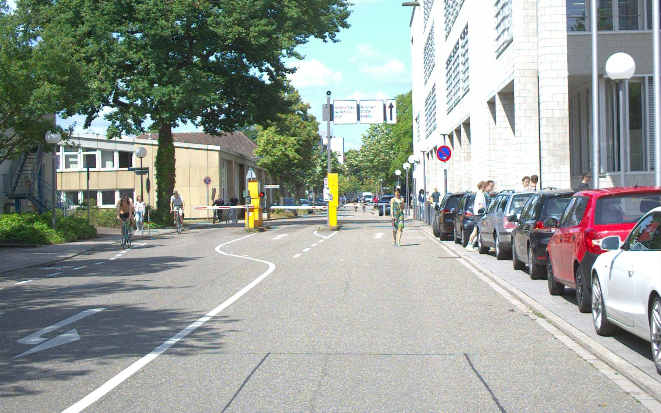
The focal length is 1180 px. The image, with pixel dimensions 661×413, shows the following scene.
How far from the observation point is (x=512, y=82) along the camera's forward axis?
1561 inches

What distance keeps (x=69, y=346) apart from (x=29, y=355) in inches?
26.3

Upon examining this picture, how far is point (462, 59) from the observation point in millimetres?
62366

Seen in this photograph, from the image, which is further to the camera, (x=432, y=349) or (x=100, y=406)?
(x=432, y=349)

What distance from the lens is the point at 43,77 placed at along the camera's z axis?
41.7 m

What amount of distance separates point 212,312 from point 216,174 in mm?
63099

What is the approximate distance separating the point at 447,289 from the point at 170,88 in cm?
3894

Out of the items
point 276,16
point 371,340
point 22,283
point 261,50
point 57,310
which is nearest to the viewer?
point 371,340

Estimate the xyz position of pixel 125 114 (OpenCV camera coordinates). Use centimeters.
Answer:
(-947, -411, 5520)

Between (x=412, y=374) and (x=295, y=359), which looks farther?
(x=295, y=359)

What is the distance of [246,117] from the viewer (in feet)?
218

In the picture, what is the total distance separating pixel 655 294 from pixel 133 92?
4703 centimetres

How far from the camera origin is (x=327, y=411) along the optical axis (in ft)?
28.0

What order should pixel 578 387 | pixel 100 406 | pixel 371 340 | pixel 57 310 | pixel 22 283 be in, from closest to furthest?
pixel 100 406 → pixel 578 387 → pixel 371 340 → pixel 57 310 → pixel 22 283

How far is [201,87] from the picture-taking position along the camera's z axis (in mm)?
56193

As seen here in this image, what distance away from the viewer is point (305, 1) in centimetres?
5751

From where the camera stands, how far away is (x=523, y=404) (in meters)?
8.74

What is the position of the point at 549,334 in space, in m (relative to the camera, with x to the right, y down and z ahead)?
(2.47, 1.46, 13.18)

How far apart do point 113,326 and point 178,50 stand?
46.1m

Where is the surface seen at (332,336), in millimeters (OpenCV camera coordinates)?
(45, 1465, 12972)

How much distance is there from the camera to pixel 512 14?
39.2 meters

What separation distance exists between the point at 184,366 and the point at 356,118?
40464 mm

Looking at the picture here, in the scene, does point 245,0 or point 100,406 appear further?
point 245,0
